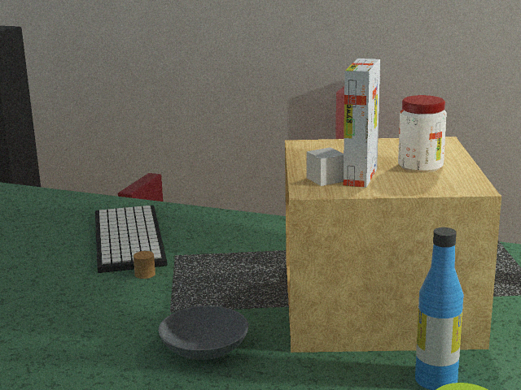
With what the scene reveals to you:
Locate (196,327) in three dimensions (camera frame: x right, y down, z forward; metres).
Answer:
(-0.102, 0.212, 1.329)

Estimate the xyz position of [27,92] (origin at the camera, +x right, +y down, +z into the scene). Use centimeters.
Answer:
(-75.5, -33.3, 268.4)

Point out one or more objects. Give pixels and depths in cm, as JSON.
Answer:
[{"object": "cylinder", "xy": [144, 264], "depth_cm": 151.7}, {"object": "bowl", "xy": [203, 331], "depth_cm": 132.5}]

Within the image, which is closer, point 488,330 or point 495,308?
point 488,330

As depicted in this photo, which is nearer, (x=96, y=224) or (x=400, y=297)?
(x=400, y=297)

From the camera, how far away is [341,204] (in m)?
1.187

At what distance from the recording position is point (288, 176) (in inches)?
50.51

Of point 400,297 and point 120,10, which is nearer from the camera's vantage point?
point 400,297

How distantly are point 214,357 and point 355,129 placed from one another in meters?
0.395

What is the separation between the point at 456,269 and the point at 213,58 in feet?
9.775

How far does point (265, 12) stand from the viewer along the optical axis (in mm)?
3870

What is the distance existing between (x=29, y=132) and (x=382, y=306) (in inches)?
70.39

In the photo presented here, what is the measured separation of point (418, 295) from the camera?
123.7 centimetres

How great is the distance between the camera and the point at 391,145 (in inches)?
56.21

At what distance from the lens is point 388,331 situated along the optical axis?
1259mm

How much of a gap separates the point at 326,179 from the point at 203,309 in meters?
0.300

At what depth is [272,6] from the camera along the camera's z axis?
151.48 inches

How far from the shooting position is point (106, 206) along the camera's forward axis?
74.06 inches
